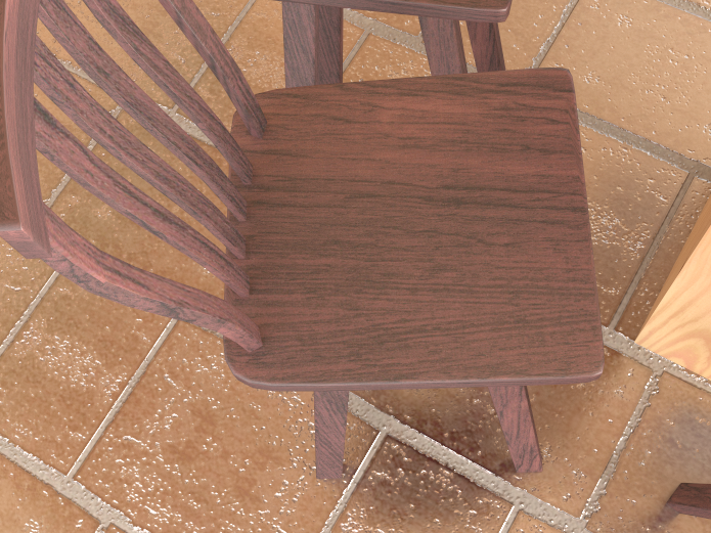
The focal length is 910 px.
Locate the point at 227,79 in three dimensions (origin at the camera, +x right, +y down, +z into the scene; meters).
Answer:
(-0.14, -0.21, 1.02)

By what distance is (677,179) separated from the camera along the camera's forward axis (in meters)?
1.97

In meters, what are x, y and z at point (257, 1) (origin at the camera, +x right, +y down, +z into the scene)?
(-0.24, -0.65, 2.26)

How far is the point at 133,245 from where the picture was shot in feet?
6.71

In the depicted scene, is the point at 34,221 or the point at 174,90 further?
the point at 174,90

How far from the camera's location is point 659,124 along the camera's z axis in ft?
6.64

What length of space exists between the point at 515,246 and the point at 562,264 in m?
0.06

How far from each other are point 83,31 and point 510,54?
1.50m

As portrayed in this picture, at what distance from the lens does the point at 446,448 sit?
5.93 feet

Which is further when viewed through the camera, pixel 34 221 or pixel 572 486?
pixel 572 486

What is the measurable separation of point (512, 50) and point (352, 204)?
1198 millimetres

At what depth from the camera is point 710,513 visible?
143cm

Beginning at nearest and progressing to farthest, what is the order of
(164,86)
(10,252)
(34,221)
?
(34,221), (164,86), (10,252)

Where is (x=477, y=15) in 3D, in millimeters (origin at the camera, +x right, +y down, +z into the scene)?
(156, -321, 1174)

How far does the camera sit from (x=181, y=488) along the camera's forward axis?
1.83m

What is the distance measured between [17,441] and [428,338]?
1228 mm

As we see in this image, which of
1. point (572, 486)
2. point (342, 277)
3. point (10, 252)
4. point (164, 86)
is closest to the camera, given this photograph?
point (164, 86)

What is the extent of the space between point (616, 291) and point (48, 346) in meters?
1.22

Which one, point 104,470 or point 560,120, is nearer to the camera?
point 560,120

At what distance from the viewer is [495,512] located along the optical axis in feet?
5.76

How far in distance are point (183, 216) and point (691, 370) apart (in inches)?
44.9

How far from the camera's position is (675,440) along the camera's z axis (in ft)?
5.81

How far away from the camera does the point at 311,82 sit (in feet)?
5.02
